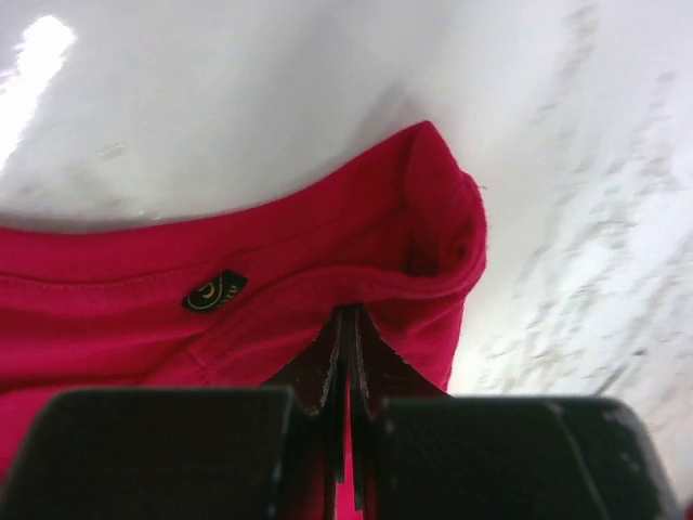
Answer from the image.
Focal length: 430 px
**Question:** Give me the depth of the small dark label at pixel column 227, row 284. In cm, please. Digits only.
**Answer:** 12.8

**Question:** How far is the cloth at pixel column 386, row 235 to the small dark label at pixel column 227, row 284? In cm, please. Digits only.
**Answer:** 5.2

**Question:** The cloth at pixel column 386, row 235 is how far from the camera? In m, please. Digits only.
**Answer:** 0.139

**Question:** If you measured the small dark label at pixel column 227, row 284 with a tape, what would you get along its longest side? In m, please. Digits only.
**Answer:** 0.018

